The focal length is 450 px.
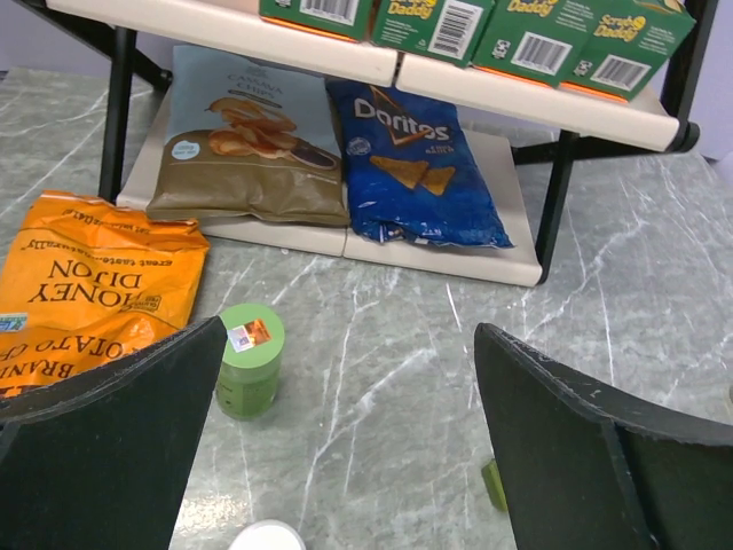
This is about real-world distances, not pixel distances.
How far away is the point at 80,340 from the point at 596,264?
1.892ft

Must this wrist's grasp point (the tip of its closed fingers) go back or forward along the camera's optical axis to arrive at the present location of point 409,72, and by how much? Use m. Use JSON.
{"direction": "forward", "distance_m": 0.168}

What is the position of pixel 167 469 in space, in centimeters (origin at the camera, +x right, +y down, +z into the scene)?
(-4.9, 4.8, 11.0)

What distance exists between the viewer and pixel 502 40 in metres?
0.31

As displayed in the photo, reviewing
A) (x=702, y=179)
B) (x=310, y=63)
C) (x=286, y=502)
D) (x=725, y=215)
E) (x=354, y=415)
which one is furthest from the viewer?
(x=702, y=179)

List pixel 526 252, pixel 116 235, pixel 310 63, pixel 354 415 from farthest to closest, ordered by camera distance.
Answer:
pixel 526 252, pixel 116 235, pixel 354 415, pixel 310 63

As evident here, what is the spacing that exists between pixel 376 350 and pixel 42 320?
286 mm

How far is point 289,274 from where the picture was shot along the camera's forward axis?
18.31 inches

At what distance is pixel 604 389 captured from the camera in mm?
90

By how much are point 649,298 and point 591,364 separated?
159mm

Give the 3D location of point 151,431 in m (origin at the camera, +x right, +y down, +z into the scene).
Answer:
(-0.049, 0.035, 0.102)

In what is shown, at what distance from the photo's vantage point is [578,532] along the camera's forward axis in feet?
0.26

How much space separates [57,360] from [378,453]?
0.26m

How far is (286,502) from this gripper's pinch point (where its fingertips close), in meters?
0.26

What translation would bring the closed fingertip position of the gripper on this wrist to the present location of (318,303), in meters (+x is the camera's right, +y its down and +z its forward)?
(-0.041, 0.008, 0.305)

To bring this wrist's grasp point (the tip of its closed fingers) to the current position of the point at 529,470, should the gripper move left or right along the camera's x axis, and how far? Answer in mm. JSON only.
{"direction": "right", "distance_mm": 42}

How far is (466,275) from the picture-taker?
51.0 centimetres

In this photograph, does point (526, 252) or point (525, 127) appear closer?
point (526, 252)

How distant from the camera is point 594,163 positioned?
72.3cm

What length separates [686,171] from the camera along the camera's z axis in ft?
2.56

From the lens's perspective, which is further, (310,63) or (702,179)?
(702,179)

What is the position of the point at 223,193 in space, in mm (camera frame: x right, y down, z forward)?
(-136, -82, 432)

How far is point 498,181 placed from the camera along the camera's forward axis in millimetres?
589

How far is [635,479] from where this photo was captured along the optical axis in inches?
2.36

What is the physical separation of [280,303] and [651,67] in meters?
0.37

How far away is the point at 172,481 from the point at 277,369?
0.21 m

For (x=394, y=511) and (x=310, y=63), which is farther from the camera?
(x=394, y=511)
